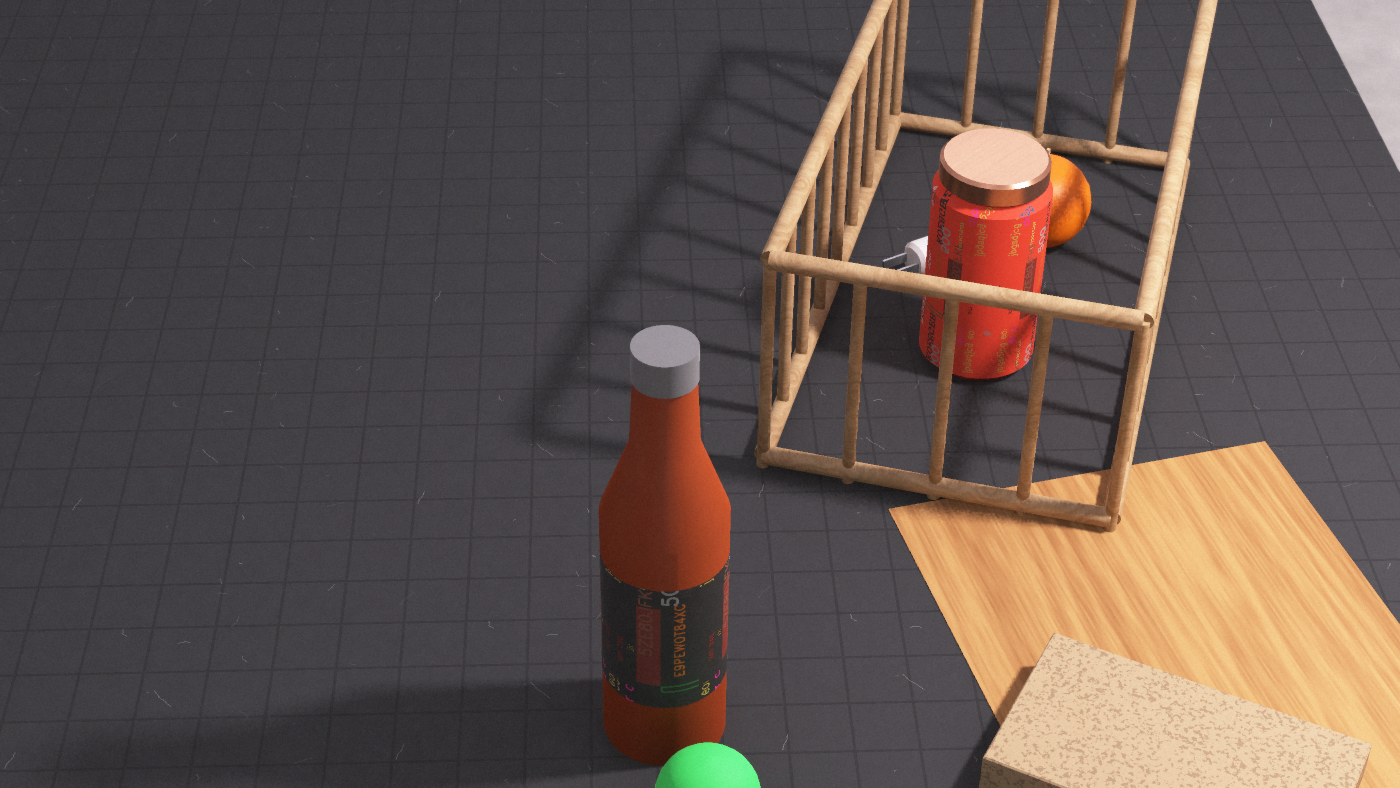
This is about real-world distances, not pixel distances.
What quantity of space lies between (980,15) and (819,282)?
0.804 ft

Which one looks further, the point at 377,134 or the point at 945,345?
the point at 377,134

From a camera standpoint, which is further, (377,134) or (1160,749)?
(377,134)

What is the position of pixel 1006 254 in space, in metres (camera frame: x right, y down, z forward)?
(0.171, -0.078, 1.270)

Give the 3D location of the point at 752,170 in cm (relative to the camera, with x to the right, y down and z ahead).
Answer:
(3.5, -14.8, 150.7)

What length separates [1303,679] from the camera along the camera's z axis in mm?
1144

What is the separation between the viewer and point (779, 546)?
3.998 ft

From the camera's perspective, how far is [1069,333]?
4.495 ft

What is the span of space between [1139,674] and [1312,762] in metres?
0.092

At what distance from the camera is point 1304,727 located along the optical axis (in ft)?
3.564

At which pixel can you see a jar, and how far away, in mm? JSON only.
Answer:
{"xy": [987, 246], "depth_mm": 1266}

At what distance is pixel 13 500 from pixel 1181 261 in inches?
28.21

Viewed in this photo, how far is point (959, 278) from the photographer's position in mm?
1286

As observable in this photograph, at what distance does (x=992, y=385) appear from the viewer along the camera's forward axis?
1.330 metres

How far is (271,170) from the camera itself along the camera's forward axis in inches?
59.09

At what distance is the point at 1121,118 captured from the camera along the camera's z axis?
1563 mm

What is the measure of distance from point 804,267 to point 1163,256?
0.187 meters

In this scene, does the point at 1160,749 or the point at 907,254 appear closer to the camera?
the point at 1160,749
